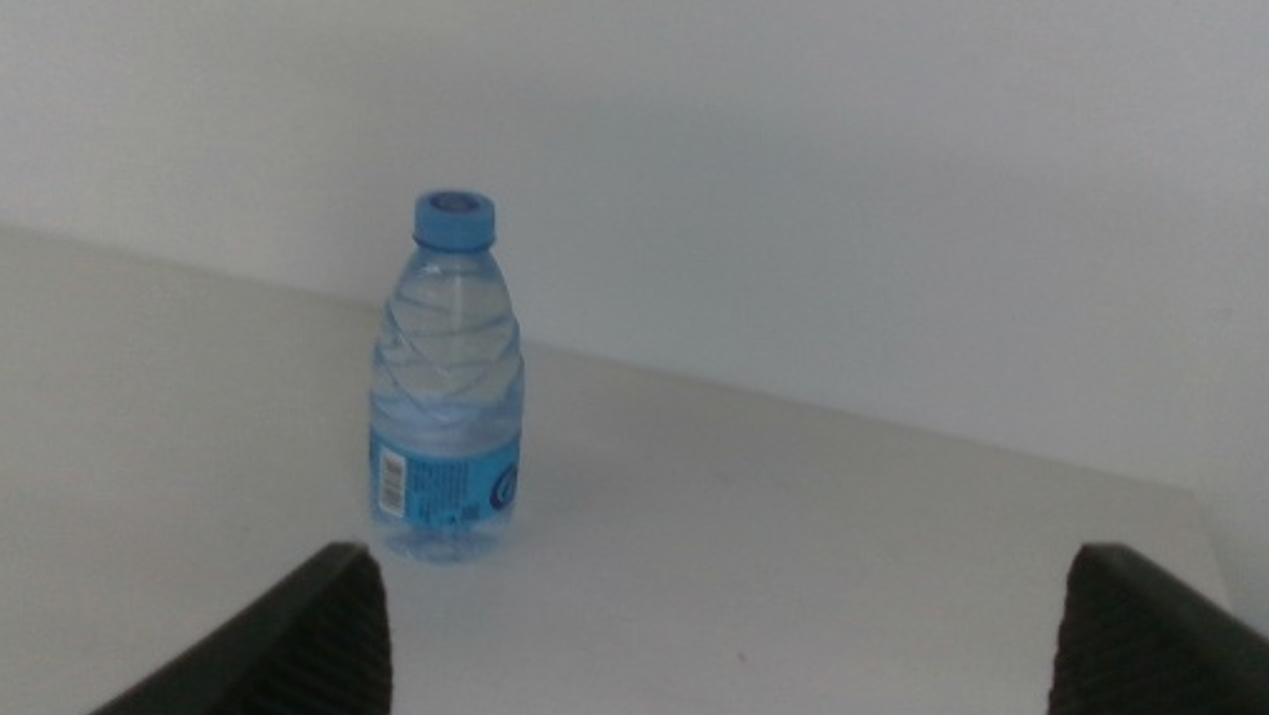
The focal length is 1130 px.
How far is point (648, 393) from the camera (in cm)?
65.6
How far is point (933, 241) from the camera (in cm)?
61.4
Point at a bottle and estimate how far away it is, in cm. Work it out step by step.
Location: (450, 378)
Endpoints: (447, 191), (447, 528)
Span in pixels = 528 - 191 = 337 px
Real span ≈ 14.4 cm
Depth = focal length · real span / span in pixels = 1130 · 14.4 / 337 = 48.3 cm
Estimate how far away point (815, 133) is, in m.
0.60
